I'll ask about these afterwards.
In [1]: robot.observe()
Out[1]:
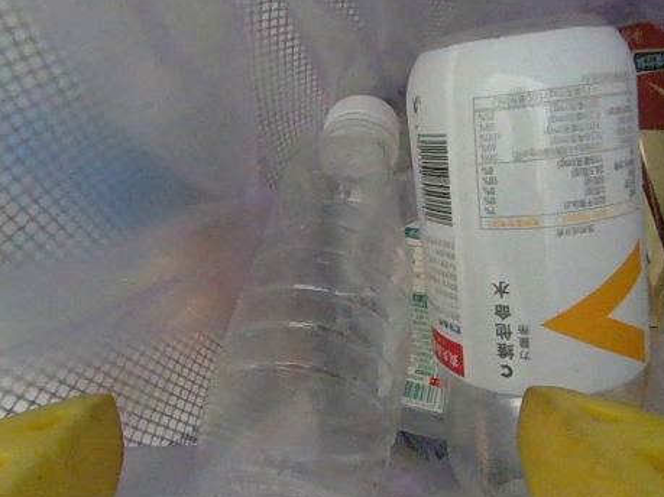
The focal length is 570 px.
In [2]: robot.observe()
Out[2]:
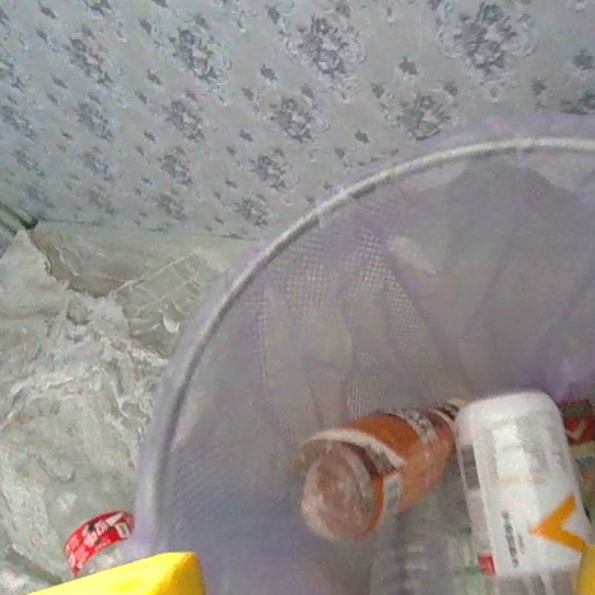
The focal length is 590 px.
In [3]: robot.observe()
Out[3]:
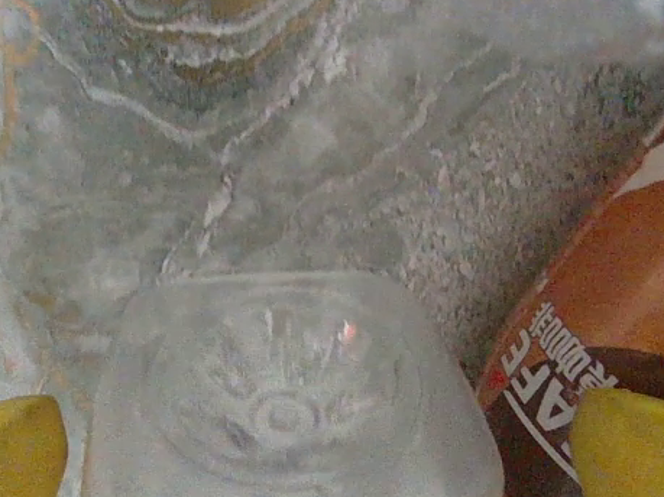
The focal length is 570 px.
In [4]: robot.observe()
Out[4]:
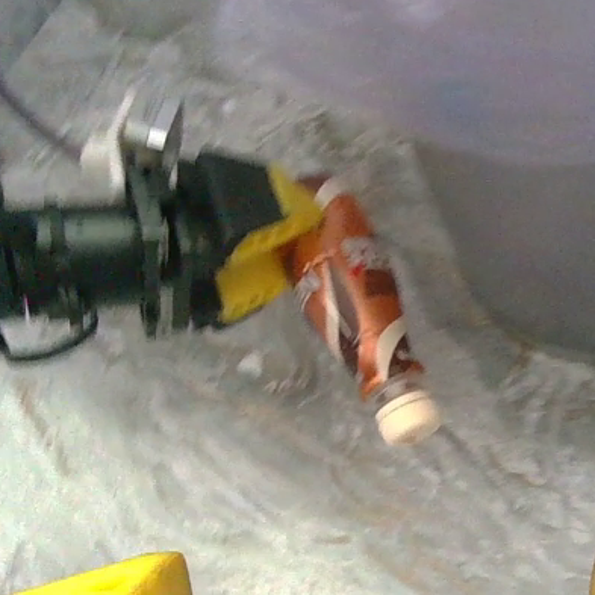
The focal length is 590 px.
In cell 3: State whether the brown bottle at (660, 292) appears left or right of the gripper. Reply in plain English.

The answer is right.

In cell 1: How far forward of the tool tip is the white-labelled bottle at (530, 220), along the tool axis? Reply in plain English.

Around 65 millimetres to go.

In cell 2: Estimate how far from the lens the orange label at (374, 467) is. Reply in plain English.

295 millimetres or so.

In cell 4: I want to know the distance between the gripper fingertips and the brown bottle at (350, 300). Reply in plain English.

Around 231 millimetres to the brown bottle at (350, 300).

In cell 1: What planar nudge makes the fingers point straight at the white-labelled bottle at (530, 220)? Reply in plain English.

Jog 57 millimetres right and 4 millimetres up.

